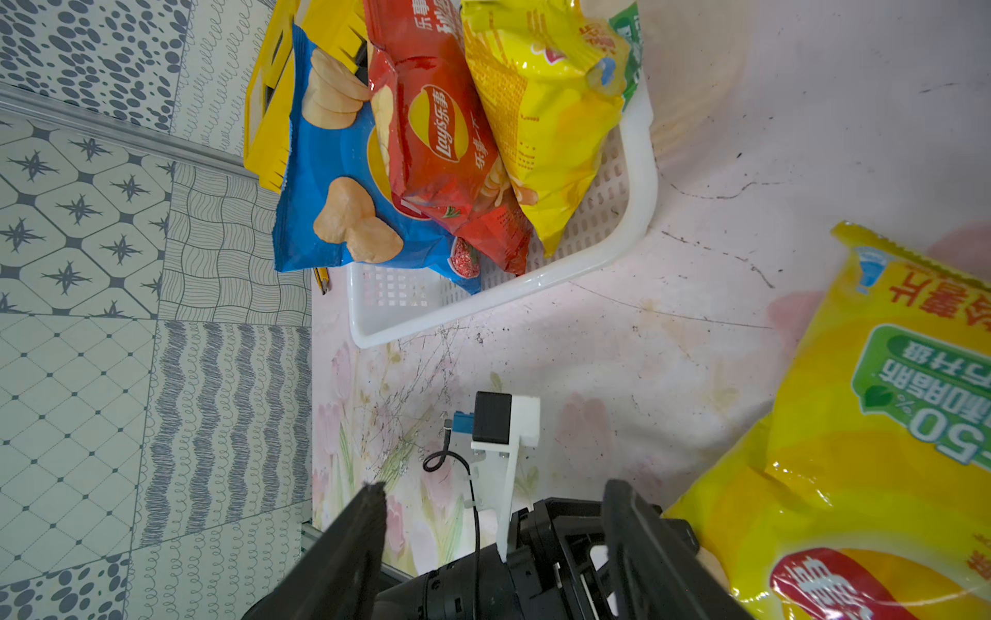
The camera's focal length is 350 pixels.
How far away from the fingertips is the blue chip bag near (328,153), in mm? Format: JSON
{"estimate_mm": 246}

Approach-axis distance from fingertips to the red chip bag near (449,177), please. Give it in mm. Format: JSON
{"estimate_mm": 142}

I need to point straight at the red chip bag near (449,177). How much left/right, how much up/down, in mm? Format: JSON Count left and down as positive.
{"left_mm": 25, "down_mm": -60}

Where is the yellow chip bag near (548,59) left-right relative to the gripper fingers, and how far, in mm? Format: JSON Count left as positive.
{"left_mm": -22}

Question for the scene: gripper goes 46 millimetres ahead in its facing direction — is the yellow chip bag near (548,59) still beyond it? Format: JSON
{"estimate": true}

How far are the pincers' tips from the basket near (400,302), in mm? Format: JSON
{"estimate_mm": 357}

